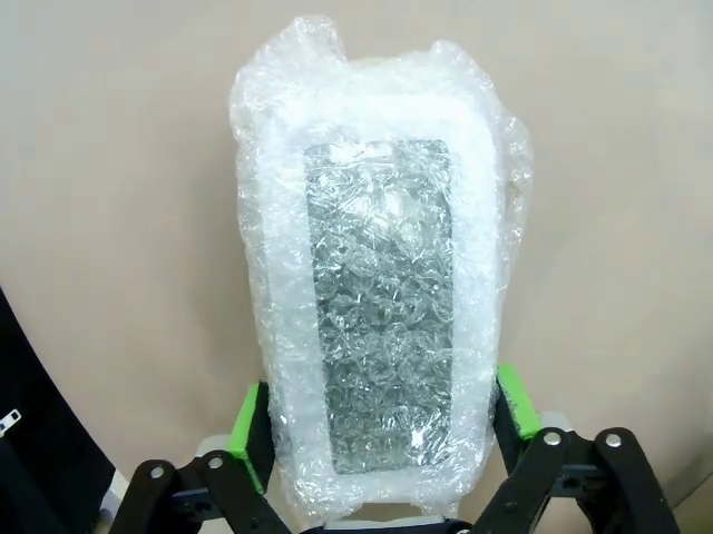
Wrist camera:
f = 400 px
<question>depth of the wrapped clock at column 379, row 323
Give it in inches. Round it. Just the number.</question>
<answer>5</answer>
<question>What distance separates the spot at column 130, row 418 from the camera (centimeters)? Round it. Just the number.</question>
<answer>17</answer>
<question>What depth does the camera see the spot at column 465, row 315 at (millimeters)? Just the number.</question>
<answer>119</answer>
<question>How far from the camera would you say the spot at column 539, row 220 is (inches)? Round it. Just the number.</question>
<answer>7</answer>
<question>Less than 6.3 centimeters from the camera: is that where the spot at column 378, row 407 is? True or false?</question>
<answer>false</answer>
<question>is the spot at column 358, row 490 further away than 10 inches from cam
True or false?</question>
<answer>false</answer>
